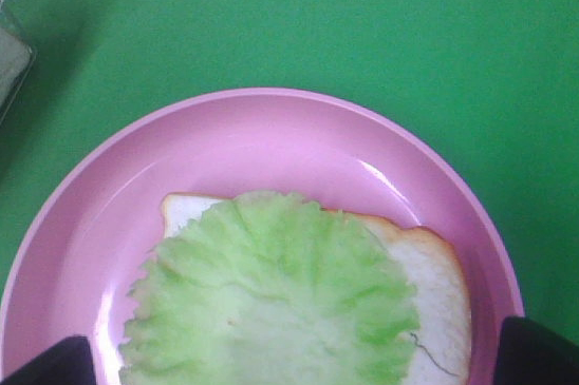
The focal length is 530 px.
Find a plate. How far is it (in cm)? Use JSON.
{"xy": [227, 141], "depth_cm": 24.3}
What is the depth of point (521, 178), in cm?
24.9
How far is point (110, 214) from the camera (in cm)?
24.0
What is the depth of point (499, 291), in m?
0.210
